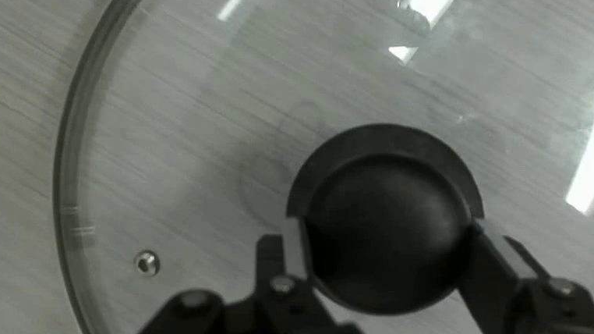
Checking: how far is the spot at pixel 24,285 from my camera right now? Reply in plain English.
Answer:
25.0 centimetres or so.
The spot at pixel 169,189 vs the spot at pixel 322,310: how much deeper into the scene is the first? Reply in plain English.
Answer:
The spot at pixel 169,189 is 11.6 centimetres farther back.
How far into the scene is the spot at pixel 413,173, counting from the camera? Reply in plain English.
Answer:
About 15.5 centimetres.
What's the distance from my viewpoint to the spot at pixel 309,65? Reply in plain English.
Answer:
Roughly 21.9 centimetres from the viewpoint.
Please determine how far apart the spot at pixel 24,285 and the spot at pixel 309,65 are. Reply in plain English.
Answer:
Estimated: 15.8 centimetres.
